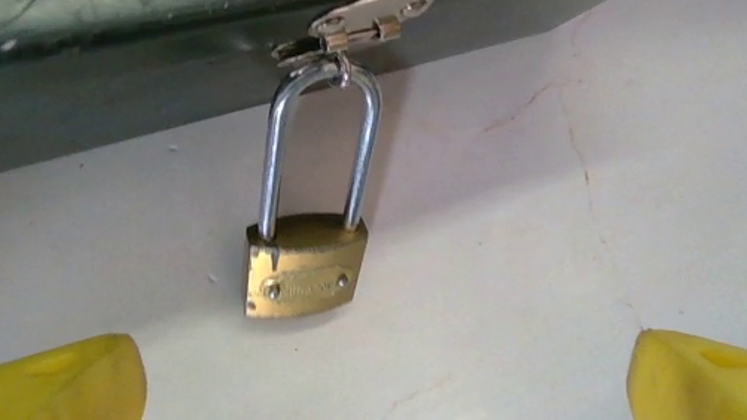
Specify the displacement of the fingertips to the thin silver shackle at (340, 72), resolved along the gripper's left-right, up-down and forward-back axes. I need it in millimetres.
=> left: 9 millimetres / up: 33 millimetres / forward: 42 millimetres
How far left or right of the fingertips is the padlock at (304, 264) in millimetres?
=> left: 20 millimetres
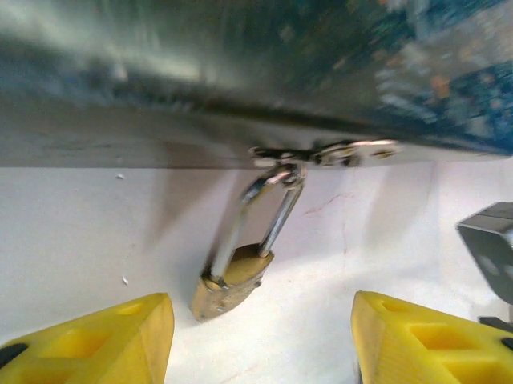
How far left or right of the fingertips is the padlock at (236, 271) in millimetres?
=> left: 9 millimetres
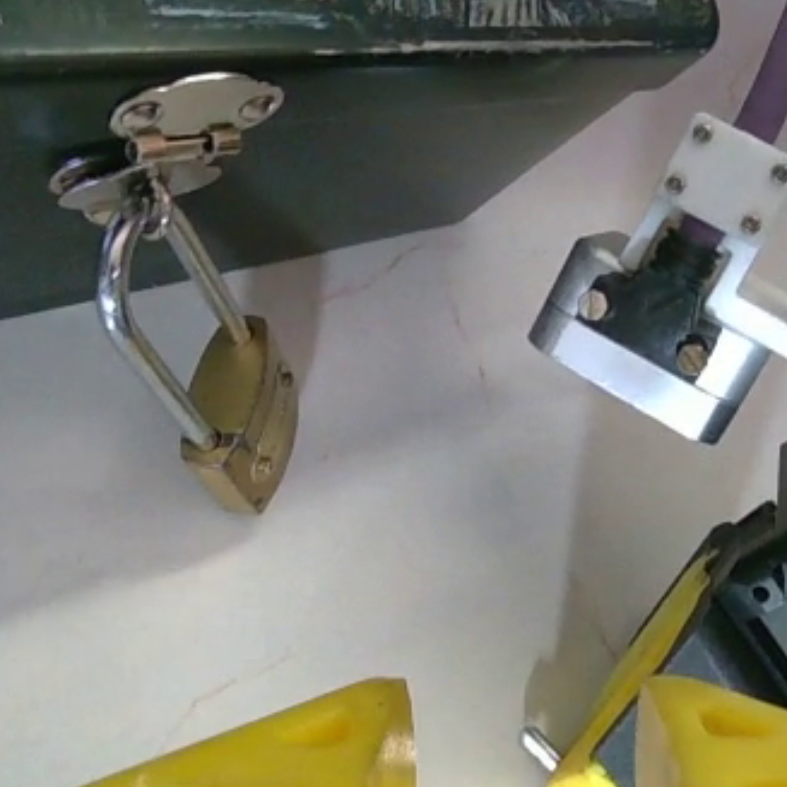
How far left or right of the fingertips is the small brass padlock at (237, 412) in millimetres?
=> left: 50 millimetres
